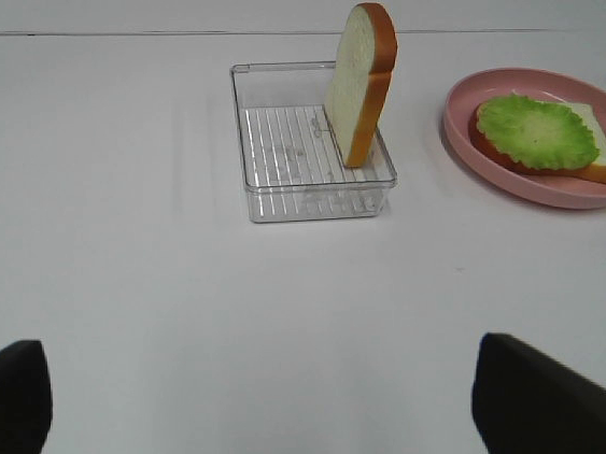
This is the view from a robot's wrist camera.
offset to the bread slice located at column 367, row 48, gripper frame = Right 9.6 cm, up 5.9 cm, forward 38.2 cm.
